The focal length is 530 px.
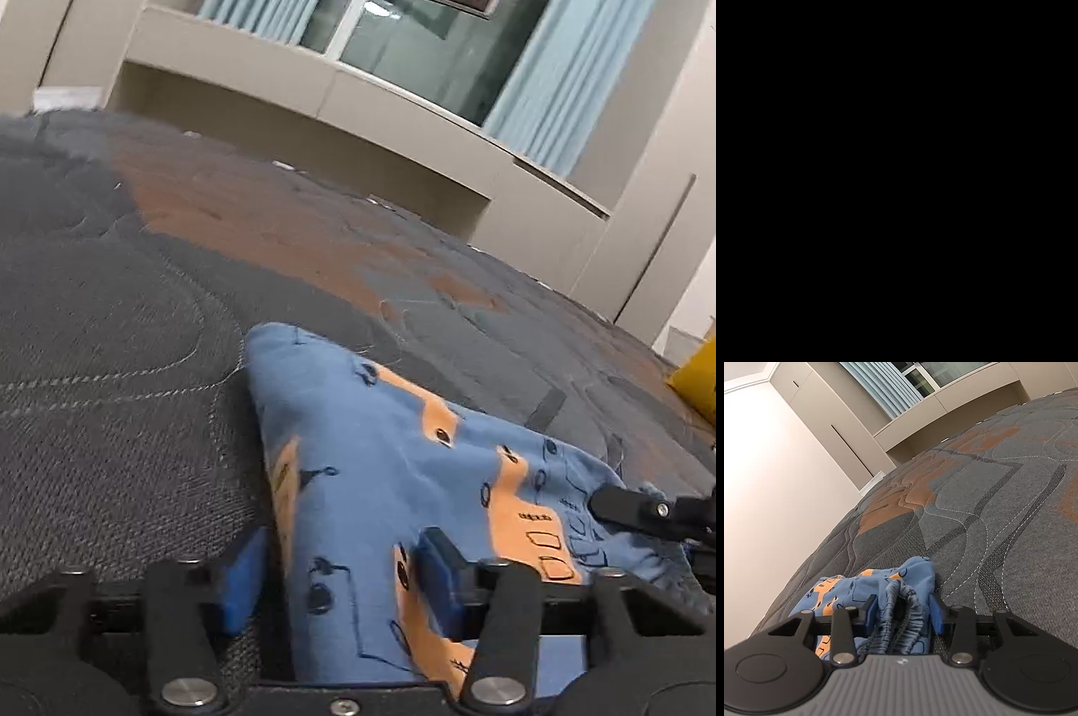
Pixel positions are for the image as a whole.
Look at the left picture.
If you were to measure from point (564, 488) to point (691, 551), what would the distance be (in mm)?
75

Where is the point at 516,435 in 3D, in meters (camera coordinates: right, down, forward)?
(0.070, 0.033, 0.225)

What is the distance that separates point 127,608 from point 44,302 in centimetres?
20.9

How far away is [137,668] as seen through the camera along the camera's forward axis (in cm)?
9.5

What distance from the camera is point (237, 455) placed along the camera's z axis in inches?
7.97

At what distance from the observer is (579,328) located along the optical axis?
1.029 meters

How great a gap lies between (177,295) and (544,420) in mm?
294

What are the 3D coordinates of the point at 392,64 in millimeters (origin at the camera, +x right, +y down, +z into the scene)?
(168, -1382, 2188)

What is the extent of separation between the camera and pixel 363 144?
1958 mm

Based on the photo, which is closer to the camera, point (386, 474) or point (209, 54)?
point (386, 474)

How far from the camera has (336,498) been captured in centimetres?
14.1

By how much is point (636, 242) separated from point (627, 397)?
147.7cm

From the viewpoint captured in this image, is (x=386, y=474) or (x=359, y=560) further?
(x=386, y=474)

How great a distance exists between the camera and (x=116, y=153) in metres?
0.627

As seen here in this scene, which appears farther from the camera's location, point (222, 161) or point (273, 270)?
point (222, 161)

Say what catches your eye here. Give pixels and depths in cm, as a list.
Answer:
- grey quilted bed (7, 378): 17.5 cm
- folded blue pants (394, 462): 16.7 cm

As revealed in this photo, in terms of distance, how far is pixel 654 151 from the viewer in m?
1.698

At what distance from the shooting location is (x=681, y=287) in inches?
77.37
